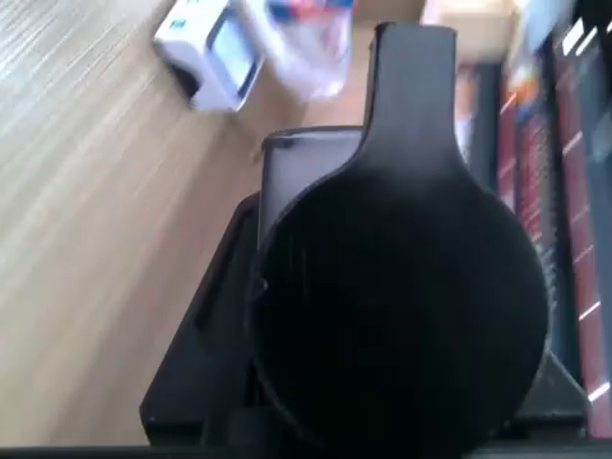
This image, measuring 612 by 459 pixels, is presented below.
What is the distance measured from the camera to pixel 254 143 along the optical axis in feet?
2.100

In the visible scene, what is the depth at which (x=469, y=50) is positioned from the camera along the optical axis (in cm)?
103.2

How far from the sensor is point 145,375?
458 mm

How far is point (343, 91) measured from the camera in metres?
0.871

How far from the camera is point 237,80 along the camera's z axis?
0.484m

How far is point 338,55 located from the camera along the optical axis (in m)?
0.695

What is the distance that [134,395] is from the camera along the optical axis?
0.444m
